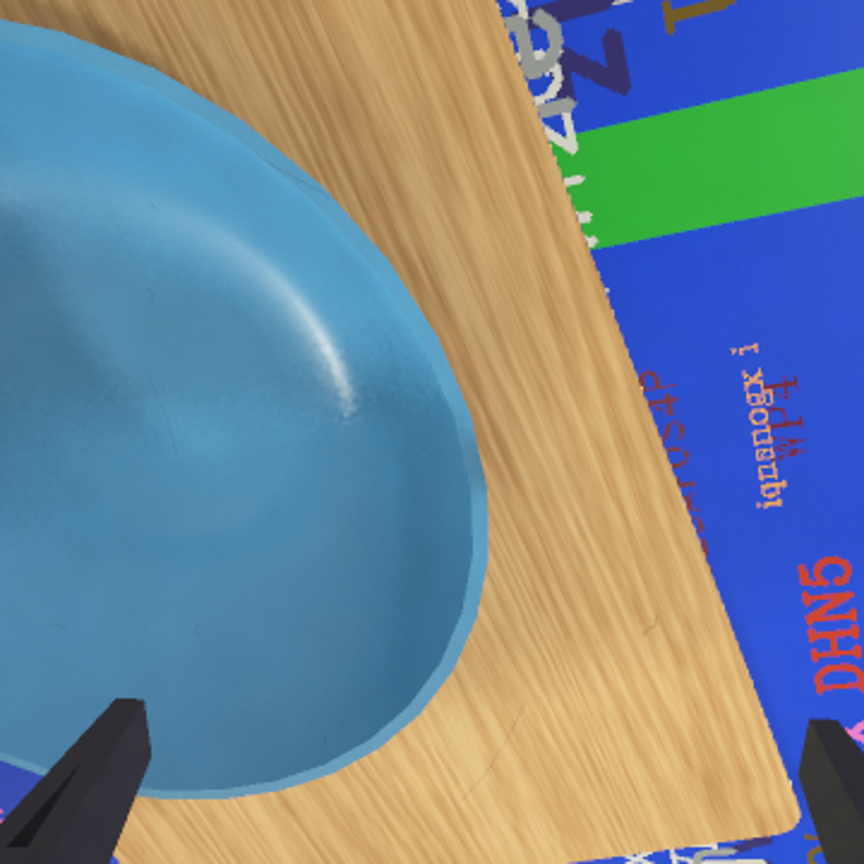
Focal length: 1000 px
Is the bowl at (85, 409) left or right of the gripper, and by how much?

Approximately 9.2 centimeters to the left.

Suppose you drive the end effector forward by 20 centimeters. Would you still come up short of the point at (392, 495)?

nope

How far must I push the gripper forward so the fingertips line up with the bowl at (85, 409)?

It's 12.0 centimeters.

Along the approach vector, what's the offset from the TCP to the point at (44, 699)?

About 10.4 centimeters along the axis.

By how much, and which way, is the point at (44, 699) off to the side of the gripper?

About 10.7 centimeters to the left.

How far left or right of the fingertips is the point at (392, 495)?

2.0 centimeters to the left, roughly.

